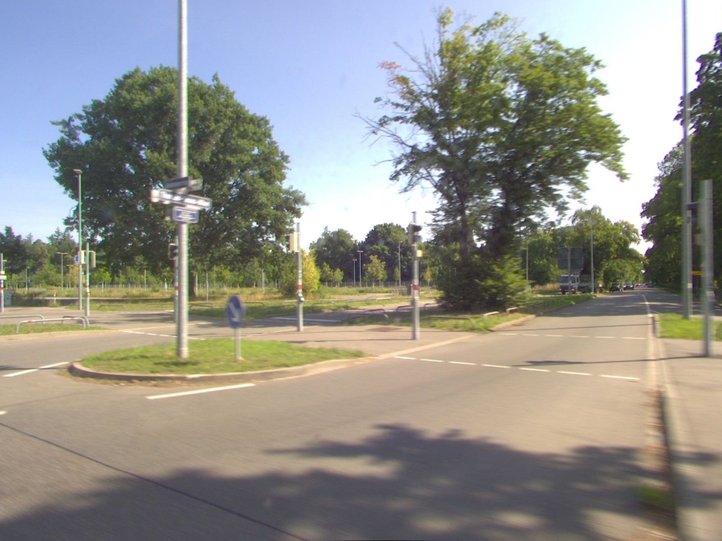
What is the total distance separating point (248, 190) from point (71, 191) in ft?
60.4

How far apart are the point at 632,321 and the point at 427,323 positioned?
8286mm

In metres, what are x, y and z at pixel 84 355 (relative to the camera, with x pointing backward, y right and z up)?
(-9.03, -5.46, -1.62)

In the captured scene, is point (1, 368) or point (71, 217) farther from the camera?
point (71, 217)

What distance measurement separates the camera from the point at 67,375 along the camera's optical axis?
24.8 feet

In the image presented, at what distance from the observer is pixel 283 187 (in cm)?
4120

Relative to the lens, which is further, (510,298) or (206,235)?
(206,235)

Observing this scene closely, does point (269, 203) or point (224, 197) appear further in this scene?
point (224, 197)

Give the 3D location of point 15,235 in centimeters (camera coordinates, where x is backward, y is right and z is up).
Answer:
(-4139, -3089, 298)

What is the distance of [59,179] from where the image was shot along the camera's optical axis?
125ft

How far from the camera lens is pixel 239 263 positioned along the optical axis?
39.4 meters

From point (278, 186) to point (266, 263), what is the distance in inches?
299

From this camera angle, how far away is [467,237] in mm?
21195

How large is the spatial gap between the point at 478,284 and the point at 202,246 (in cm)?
2521

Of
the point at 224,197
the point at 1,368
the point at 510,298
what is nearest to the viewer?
the point at 1,368

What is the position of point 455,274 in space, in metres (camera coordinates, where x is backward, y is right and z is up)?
(-20.23, 4.40, -0.18)

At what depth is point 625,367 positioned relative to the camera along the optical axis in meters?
7.97

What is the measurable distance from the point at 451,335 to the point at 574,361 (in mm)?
5219

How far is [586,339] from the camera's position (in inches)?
467

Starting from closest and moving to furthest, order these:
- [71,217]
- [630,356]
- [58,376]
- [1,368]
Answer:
[58,376]
[1,368]
[630,356]
[71,217]

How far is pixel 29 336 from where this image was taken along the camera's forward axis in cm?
1359

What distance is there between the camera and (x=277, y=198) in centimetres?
4512

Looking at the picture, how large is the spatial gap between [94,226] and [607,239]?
73875mm
